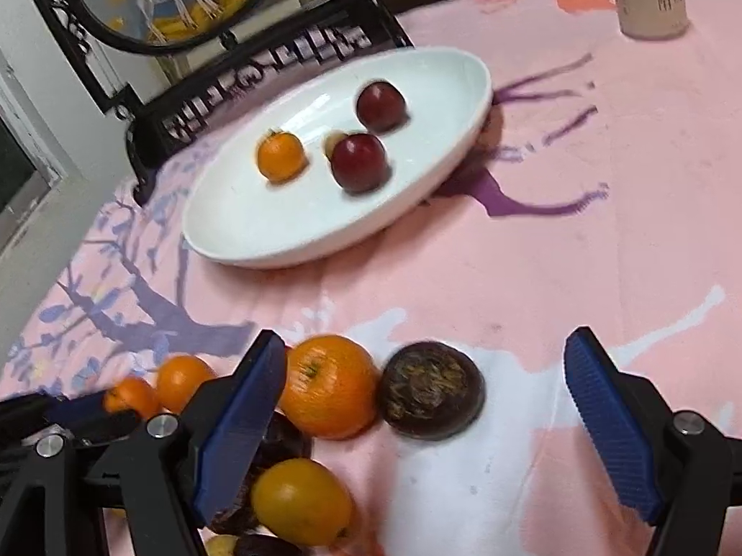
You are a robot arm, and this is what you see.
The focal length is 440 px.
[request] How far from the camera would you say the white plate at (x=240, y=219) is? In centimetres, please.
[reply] 32.8cm
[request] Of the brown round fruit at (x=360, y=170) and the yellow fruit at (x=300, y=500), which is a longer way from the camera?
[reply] the brown round fruit
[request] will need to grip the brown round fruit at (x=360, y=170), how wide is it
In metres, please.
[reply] 0.036m
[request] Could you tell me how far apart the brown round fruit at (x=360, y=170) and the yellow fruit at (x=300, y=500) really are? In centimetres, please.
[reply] 19.4cm
